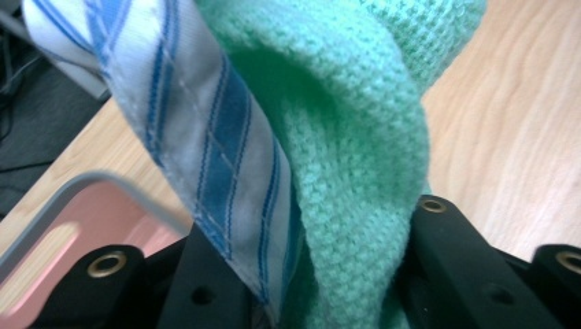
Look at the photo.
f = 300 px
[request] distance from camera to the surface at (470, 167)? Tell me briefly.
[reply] Somewhere near 248 millimetres.
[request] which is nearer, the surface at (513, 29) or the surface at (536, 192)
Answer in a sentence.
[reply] The surface at (536, 192) is closest.
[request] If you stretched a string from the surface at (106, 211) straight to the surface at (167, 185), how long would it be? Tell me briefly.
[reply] ~59 millimetres
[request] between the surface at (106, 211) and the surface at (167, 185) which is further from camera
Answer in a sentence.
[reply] That would be the surface at (167, 185).
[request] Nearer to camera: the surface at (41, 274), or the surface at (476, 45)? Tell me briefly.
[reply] the surface at (41, 274)
